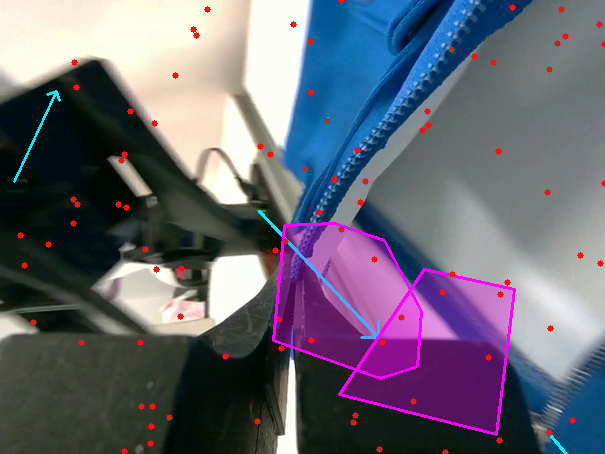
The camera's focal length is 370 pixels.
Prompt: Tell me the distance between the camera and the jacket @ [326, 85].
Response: The distance from the camera to the jacket @ [326, 85] is 11.2 inches.

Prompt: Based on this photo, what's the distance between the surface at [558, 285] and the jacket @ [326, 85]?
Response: Between the surface at [558, 285] and the jacket @ [326, 85], the distance is 8.3 inches.

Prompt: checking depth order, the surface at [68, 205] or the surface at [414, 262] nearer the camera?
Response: The surface at [68, 205] and the surface at [414, 262] differ in depth, and the closer of them is the surface at [68, 205].

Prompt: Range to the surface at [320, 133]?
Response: The picture puts the surface at [320, 133] at a depth of 11.7 inches.

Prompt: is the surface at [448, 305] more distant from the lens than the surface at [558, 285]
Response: yes

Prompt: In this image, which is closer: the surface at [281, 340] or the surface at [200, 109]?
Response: Looking at the surface at [281, 340] and the surface at [200, 109], what sits nearer the lens is the surface at [281, 340].

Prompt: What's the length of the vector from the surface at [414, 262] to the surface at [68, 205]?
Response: Going straight from the surface at [414, 262] to the surface at [68, 205] covers 7.4 inches.

